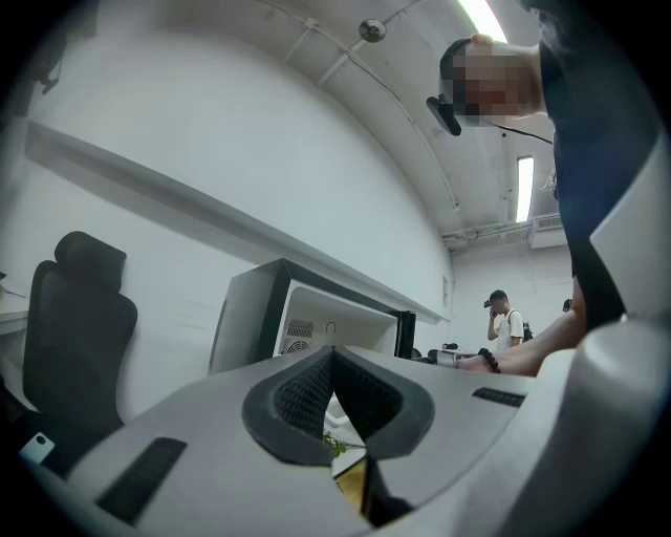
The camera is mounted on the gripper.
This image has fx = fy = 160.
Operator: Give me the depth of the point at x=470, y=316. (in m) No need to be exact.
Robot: 2.42 m
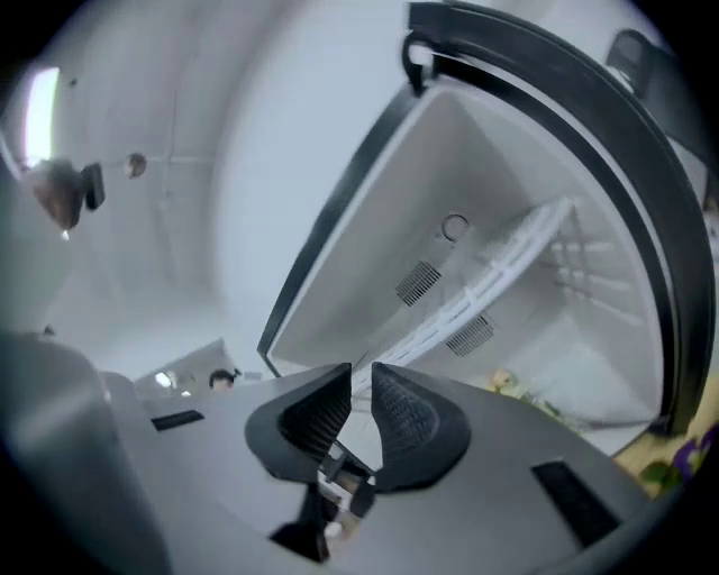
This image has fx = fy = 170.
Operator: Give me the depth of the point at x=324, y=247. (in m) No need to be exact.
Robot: 0.13 m
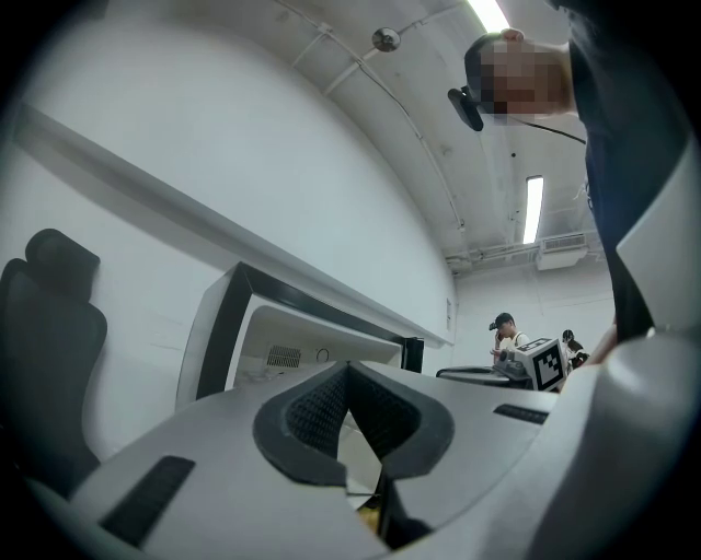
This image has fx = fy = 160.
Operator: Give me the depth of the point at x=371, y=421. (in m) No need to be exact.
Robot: 0.08 m
